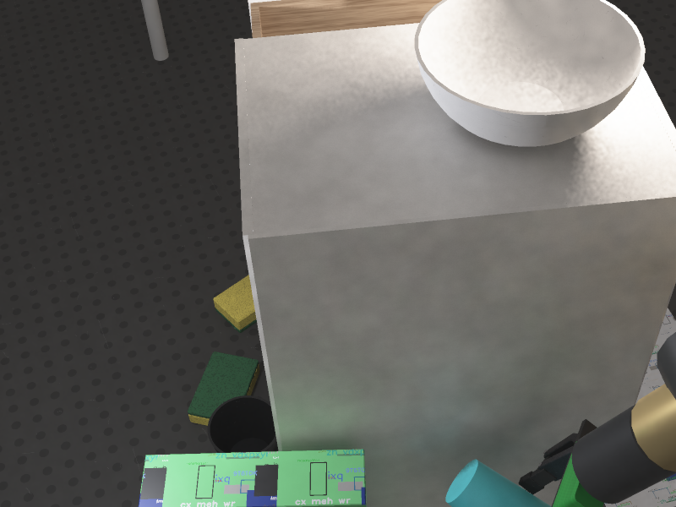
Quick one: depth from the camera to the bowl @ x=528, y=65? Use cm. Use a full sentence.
The depth at the bowl @ x=528, y=65 is 77.0 centimetres.
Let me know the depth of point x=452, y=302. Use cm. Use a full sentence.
The z-distance from the camera to point x=452, y=302 is 74.0 centimetres.
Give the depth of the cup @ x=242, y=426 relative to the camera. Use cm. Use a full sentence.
Measured from the camera, the cup @ x=242, y=426 is 121.6 centimetres away.
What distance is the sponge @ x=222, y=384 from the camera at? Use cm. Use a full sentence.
Judging by eye, the sponge @ x=222, y=384 is 126.2 centimetres from the camera.
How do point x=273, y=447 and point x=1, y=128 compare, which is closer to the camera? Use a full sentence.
In the comparison between point x=273, y=447 and point x=1, y=128, the closer to the camera is point x=273, y=447.
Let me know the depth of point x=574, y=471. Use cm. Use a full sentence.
The distance between the camera and point x=574, y=471 comes out to 76.1 centimetres.
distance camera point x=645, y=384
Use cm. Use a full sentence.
From the lens, point x=645, y=384 is about 126.5 centimetres away.
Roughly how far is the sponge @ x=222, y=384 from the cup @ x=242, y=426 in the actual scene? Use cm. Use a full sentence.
As the crow flies, the sponge @ x=222, y=384 to the cup @ x=242, y=426 is 7.2 centimetres.
